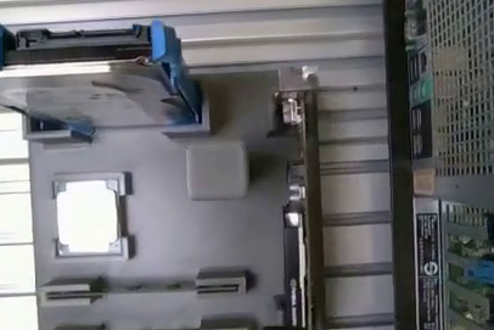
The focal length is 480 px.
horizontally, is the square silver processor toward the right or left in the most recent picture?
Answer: left
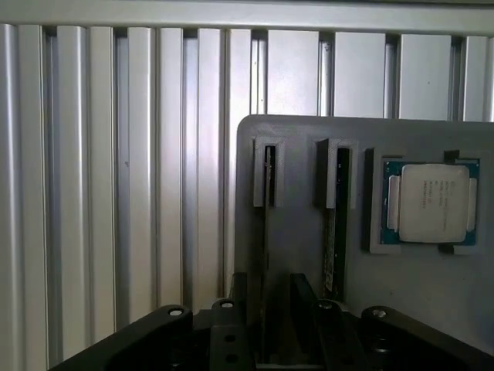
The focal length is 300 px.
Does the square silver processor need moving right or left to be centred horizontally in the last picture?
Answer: left
